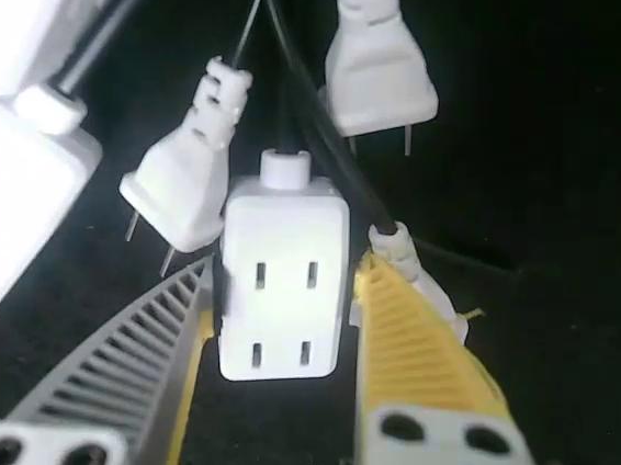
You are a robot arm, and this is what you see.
<question>Give me the width of the white outlet socket at column 282, row 305, please. I need it in inches. Answer in a sentence.</question>
<answer>The span of the white outlet socket at column 282, row 305 from edge to edge is 1.2in.</answer>
<question>depth of the white outlet socket at column 282, row 305
I need it in inches. Answer in a sentence.</question>
<answer>Along the camera's viewing axis, the white outlet socket at column 282, row 305 is 4.8in out.</answer>
